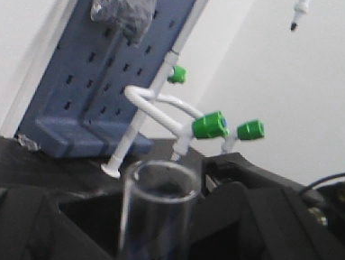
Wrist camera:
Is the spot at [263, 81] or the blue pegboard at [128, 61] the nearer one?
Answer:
blue pegboard at [128, 61]
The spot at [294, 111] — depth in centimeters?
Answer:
138
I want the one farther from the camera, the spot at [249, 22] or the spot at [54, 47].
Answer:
spot at [249, 22]
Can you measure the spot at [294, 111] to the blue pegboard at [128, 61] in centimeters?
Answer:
63
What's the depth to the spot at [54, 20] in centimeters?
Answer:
76
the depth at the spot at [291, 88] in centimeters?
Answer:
138
